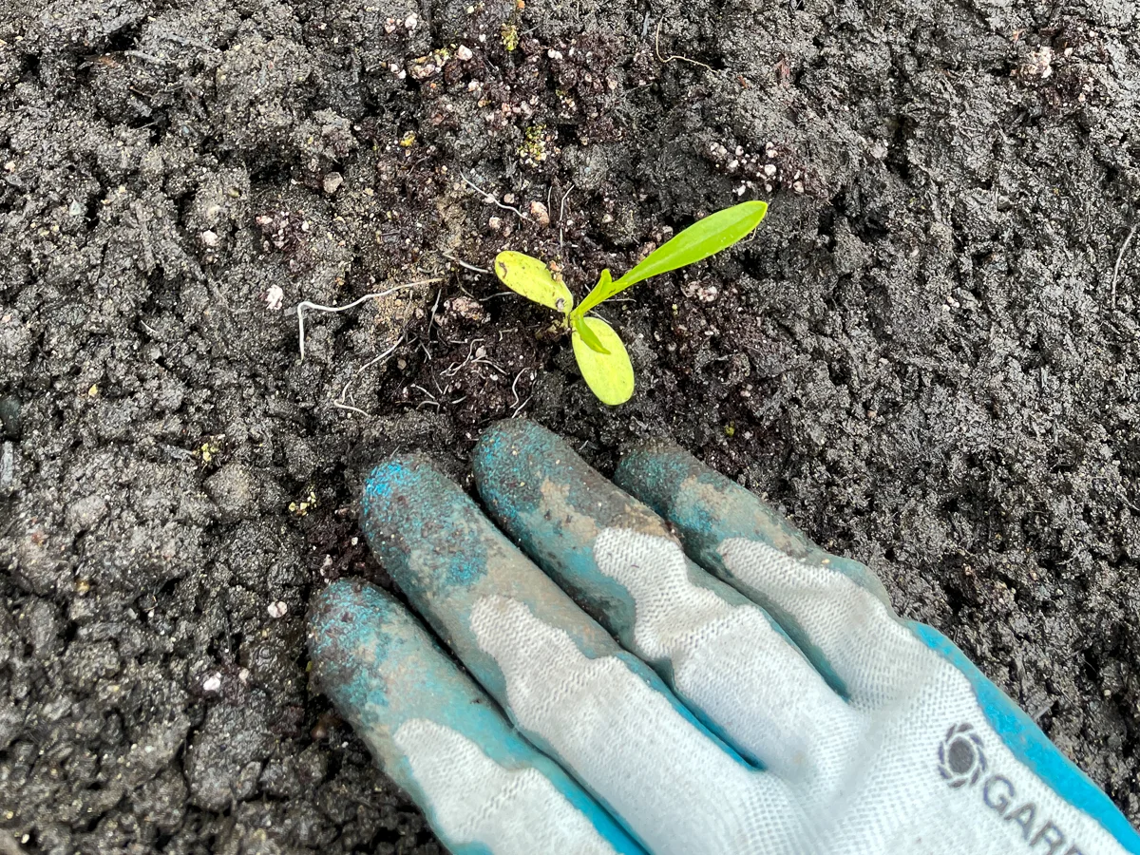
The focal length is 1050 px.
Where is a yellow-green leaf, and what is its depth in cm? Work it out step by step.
Location: (685, 249)
Opposite edges: (578, 308), (768, 205)
Apparent size = √((768 − 578)² + (308 − 205)²) = 216 px
Real size ≈ 3.9 cm
Distance = focal length × real size / apparent size = 1050 × 3.9 / 216 = 19.0 cm
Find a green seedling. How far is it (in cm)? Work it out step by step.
Location: (595, 330)
Opposite edges: (563, 327), (766, 206)
Apparent size = √((766 − 563)² + (327 − 206)²) = 236 px
Real size ≈ 4.4 cm
Distance = focal length × real size / apparent size = 1050 × 4.4 / 236 = 19.6 cm
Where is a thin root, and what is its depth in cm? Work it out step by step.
Location: (347, 307)
Opposite edges: (296, 325), (441, 279)
Apparent size = √((441 − 296)² + (325 − 279)²) = 152 px
Real size ≈ 2.9 cm
Distance = focal length × real size / apparent size = 1050 × 2.9 / 152 = 20.0 cm
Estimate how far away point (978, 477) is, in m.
0.21
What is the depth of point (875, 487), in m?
0.21
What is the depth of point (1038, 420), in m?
0.21
